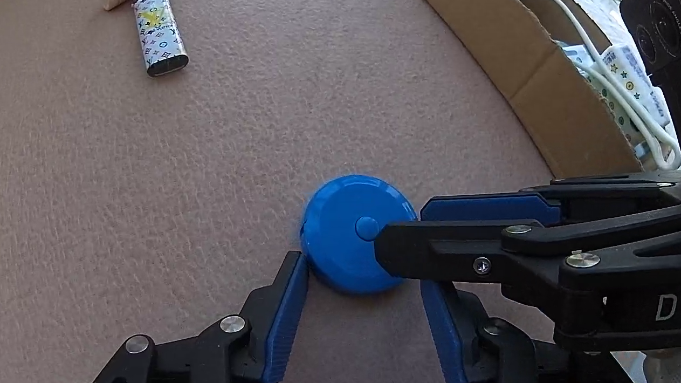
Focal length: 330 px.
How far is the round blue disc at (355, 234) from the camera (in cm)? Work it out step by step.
True span ≈ 4.8 cm
Edge pixels: (342, 292), (369, 176)
Span in pixels = √((369 − 342)² + (292 − 176)²) = 119 px
Depth = focal length × true span ÷ span in pixels = 330 × 4.8 ÷ 119 = 13.3 cm
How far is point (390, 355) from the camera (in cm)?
12.0
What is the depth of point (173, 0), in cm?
16.9
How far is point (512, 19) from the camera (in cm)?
19.3
